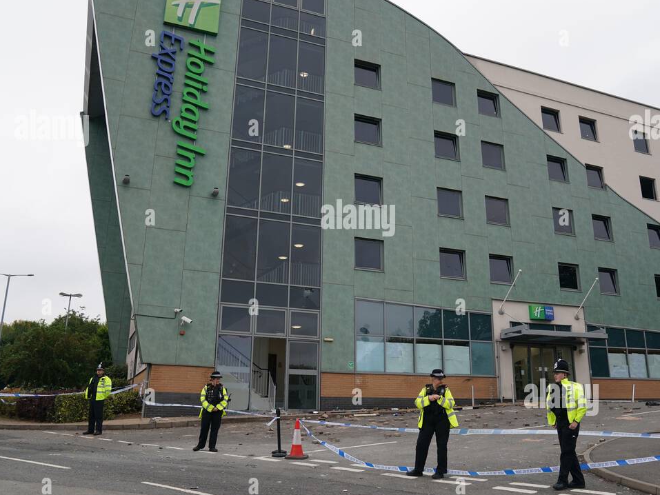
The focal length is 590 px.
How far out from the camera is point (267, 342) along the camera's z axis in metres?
24.9

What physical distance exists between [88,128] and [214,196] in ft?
49.6

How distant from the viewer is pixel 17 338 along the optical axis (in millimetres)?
31314

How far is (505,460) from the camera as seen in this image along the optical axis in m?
11.9

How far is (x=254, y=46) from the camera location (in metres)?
27.7

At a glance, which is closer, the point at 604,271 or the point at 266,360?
the point at 266,360

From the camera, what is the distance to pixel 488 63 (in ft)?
110

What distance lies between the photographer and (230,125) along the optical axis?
2582cm

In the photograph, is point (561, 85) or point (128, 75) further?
point (561, 85)

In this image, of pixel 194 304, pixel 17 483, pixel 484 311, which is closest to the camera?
pixel 17 483

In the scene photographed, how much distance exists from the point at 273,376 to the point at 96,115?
2108cm

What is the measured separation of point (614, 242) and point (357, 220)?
637 inches

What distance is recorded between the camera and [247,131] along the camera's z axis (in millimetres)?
26165

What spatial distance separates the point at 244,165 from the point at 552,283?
17019 millimetres

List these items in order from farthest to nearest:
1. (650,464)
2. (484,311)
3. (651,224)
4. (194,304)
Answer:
1. (651,224)
2. (484,311)
3. (194,304)
4. (650,464)

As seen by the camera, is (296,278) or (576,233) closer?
(296,278)

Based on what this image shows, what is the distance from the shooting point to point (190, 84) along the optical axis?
2542 centimetres

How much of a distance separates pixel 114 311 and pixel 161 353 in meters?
12.0

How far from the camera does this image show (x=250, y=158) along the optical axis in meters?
25.9

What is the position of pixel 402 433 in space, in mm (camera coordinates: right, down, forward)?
(2238, 5735, 18090)

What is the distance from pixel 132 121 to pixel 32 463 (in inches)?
662

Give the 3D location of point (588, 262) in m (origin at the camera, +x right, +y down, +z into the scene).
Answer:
(14.28, 0.82, 31.95)

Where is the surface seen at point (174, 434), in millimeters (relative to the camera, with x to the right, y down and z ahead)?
(-4655, 5609, 17888)
